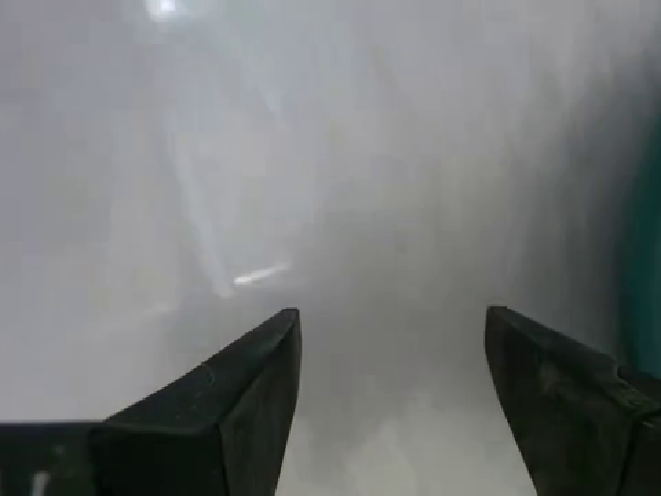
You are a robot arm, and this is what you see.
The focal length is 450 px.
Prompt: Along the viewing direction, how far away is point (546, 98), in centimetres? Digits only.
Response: 13

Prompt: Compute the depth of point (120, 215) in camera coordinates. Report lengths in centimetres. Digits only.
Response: 13

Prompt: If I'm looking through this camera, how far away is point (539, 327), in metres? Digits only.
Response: 0.09

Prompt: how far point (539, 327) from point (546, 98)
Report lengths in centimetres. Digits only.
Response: 8

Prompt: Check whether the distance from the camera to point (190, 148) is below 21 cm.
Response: Yes.

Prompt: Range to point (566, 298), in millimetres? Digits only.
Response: 132

